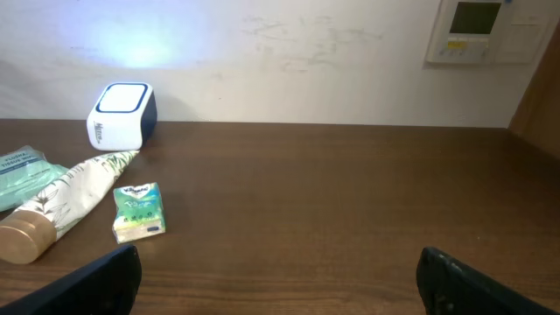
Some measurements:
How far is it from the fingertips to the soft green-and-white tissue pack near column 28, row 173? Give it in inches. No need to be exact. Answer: Roughly 17 in
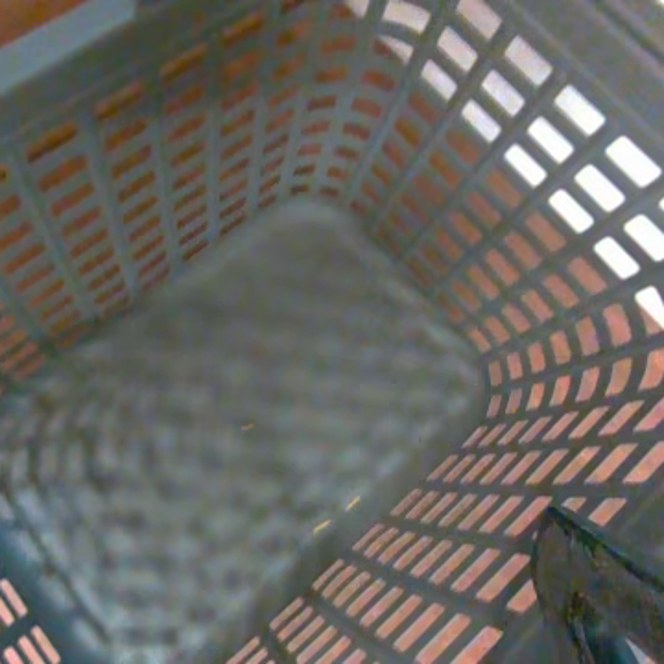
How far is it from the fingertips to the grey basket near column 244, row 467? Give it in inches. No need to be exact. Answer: Roughly 13 in
